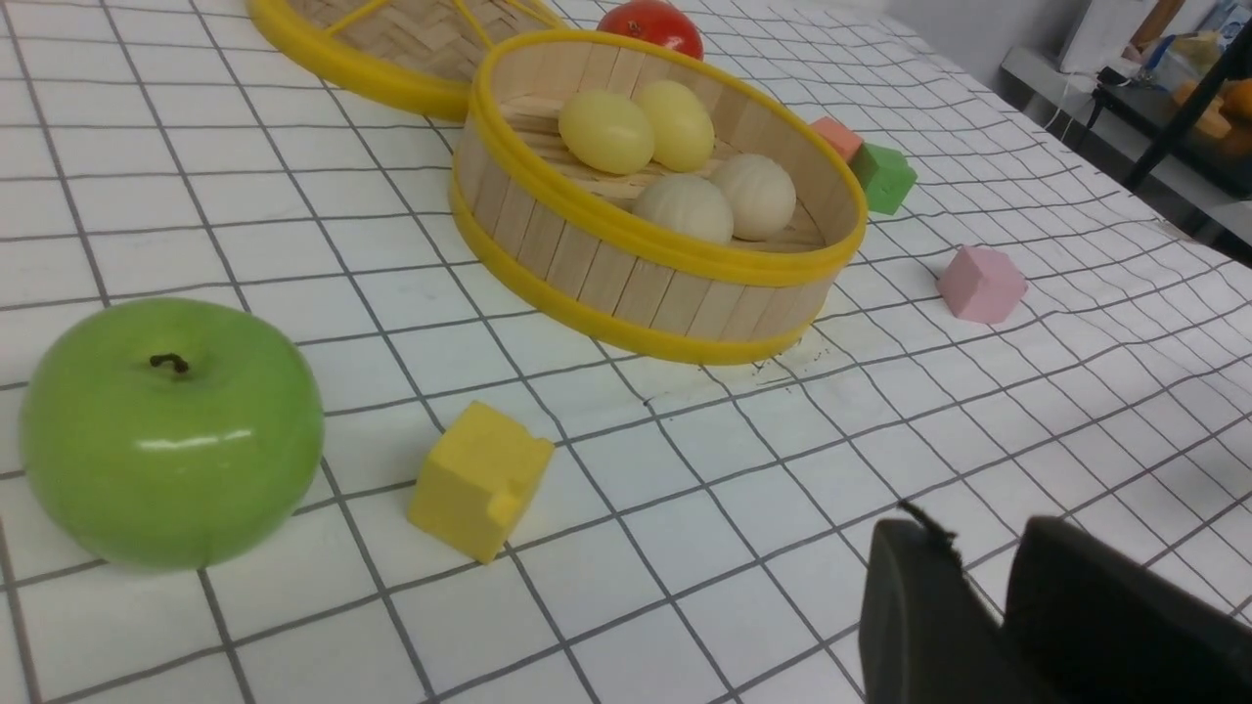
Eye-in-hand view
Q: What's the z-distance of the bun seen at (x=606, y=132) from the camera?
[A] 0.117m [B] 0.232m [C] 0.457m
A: [C]
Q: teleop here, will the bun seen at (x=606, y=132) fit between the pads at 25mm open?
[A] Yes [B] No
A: [B]
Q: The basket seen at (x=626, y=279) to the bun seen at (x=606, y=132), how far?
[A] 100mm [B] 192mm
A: [A]
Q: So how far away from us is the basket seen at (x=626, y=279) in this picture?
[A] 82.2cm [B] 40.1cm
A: [B]
